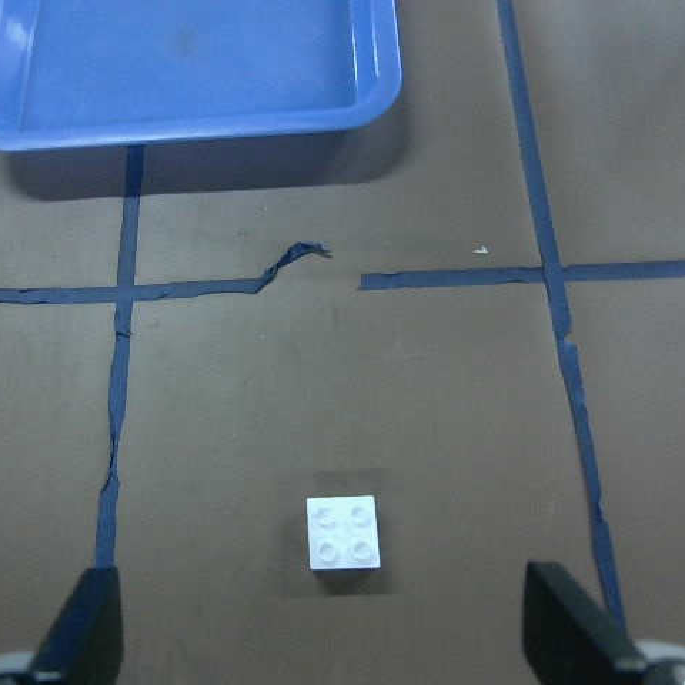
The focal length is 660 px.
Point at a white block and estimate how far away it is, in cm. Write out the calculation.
Pixel: (341, 521)
Edges: (341, 496), (345, 568)
Apparent span = √((345 − 341)² + (568 − 496)²) = 72 px
True span ≈ 3.1 cm
Depth = focal length × true span / apparent span = 660 × 3.1 / 72 = 28.4 cm
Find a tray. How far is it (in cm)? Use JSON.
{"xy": [69, 72], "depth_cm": 44.1}
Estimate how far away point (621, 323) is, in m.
0.348
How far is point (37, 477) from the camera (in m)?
0.347
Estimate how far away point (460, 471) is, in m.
0.329
